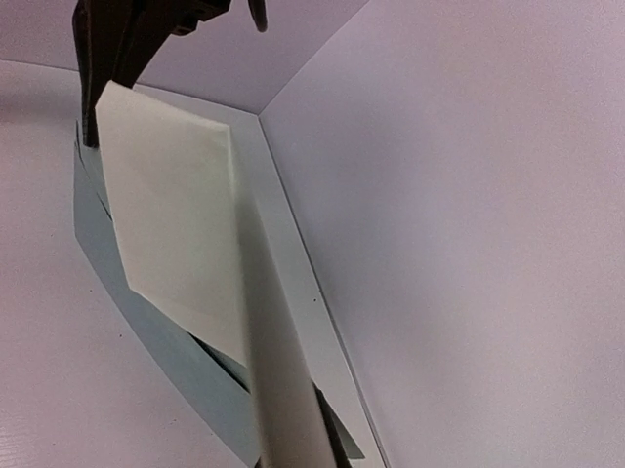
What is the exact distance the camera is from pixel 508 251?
0.442 m

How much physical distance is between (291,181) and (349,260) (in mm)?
231

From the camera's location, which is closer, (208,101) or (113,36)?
(113,36)

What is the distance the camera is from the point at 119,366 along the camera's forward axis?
13.65 inches

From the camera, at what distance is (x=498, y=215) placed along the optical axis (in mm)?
453

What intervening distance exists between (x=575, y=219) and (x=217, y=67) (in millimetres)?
716

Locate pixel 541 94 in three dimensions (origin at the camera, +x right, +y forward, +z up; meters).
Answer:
(0.359, 0.393, 0.214)

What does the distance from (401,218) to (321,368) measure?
0.297 m

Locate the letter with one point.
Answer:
(176, 214)

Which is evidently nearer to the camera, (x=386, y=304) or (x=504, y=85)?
(x=504, y=85)

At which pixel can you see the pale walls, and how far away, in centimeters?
[469,195], 48.5 centimeters

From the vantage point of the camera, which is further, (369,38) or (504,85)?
(369,38)

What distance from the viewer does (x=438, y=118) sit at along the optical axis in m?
0.515

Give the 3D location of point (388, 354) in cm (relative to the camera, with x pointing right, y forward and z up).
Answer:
(15.1, 57.7, -22.0)

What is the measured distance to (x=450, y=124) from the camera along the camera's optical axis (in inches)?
19.74

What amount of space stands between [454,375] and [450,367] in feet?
0.056

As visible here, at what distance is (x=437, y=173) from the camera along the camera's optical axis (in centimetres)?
52.1

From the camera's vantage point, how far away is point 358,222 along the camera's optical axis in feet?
2.056

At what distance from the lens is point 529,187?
418 mm
